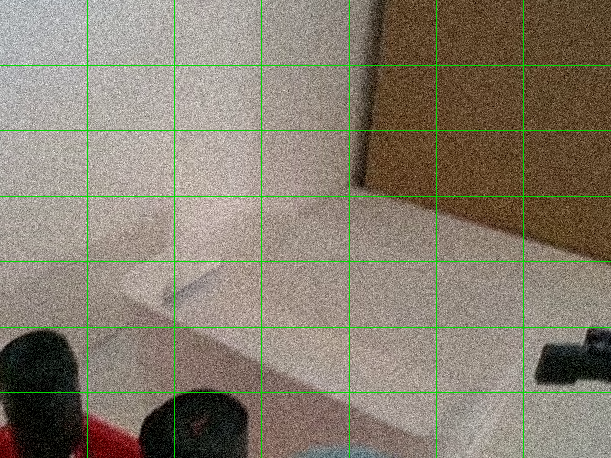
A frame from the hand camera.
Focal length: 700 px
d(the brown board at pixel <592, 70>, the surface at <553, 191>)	6 inches.
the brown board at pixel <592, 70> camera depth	31 inches.
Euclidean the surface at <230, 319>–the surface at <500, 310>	10 inches.
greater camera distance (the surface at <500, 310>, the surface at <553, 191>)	The surface at <553, 191>.
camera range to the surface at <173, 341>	21 inches.
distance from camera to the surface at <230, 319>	27 inches.
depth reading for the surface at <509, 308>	22 inches.
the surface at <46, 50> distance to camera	21 inches.
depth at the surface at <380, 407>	24 inches.
